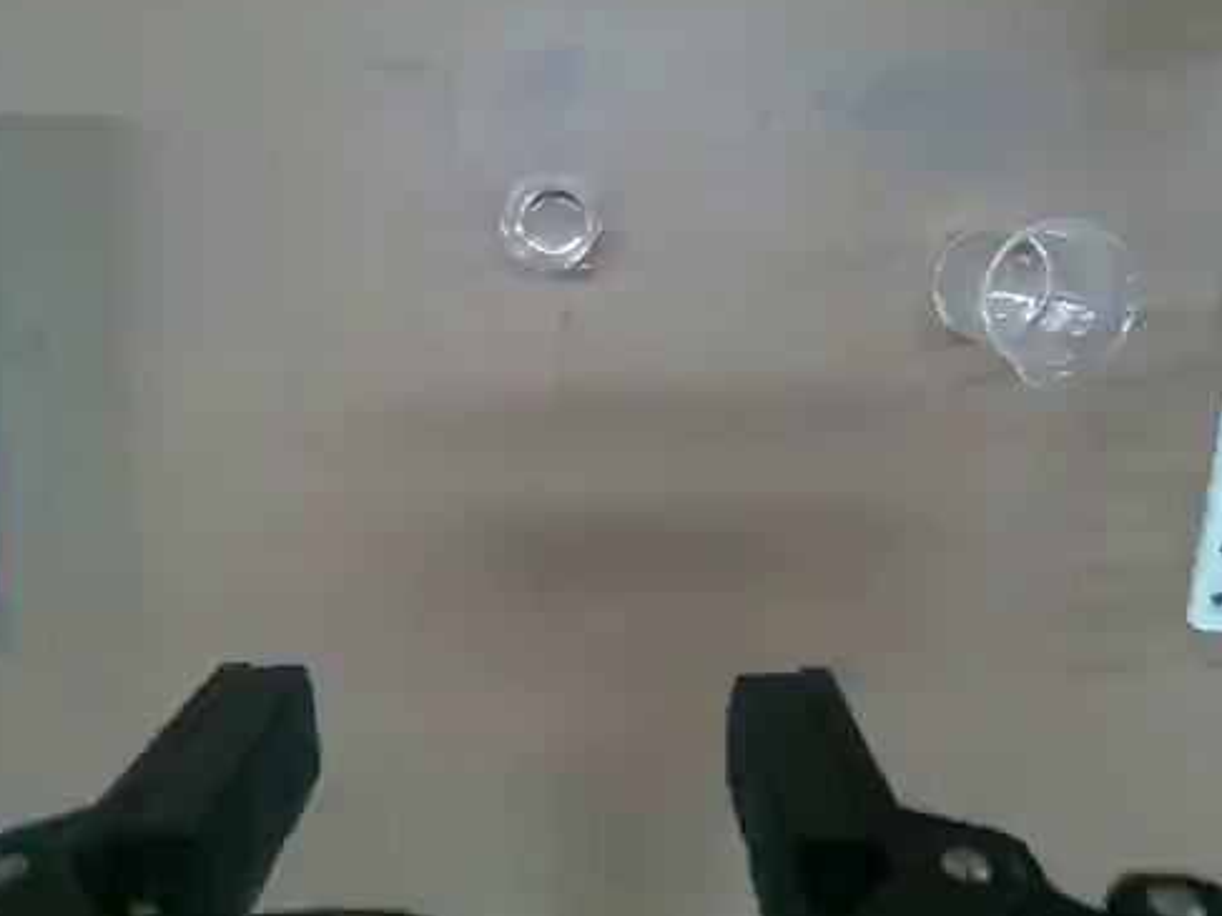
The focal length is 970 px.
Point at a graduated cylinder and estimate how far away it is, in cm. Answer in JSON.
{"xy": [1040, 299], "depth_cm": 56.8}
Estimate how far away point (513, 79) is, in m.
0.56
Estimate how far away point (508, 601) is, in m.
0.62
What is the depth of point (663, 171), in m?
0.56
